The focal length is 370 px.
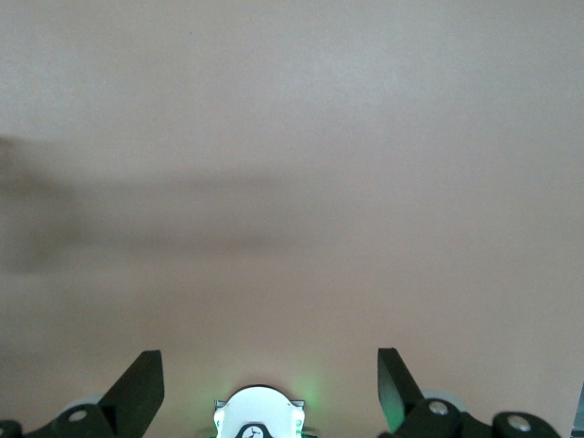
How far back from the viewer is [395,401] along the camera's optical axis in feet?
0.395

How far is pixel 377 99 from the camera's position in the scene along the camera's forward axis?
0.601m

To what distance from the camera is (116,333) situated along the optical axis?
73.0 cm

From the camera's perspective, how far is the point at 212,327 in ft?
2.370

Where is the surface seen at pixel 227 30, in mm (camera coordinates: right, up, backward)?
(-101, 296, -574)

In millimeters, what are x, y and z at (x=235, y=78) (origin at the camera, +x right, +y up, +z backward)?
(-92, 228, -594)

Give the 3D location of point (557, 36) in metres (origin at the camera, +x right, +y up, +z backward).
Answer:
(0.419, 0.289, -0.571)

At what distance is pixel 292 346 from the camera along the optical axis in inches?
28.90

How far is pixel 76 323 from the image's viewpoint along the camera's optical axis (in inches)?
28.45

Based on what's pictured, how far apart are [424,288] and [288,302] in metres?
0.262

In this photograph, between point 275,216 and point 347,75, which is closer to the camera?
point 347,75

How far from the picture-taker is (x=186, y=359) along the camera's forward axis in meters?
0.744

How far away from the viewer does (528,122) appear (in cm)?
60.8

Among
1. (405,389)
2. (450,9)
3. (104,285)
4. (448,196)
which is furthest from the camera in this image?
(104,285)

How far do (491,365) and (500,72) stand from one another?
56.9 centimetres

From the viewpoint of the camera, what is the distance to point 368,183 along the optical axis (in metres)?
0.641

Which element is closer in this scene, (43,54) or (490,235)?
(43,54)

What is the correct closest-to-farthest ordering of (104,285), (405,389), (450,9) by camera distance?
(405,389) < (450,9) < (104,285)

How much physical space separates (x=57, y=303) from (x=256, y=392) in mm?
430

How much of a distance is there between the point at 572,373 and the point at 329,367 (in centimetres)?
50.6

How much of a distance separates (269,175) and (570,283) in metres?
0.609

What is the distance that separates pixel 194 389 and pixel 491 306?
0.626 m

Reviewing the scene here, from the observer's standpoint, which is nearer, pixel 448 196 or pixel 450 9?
pixel 450 9
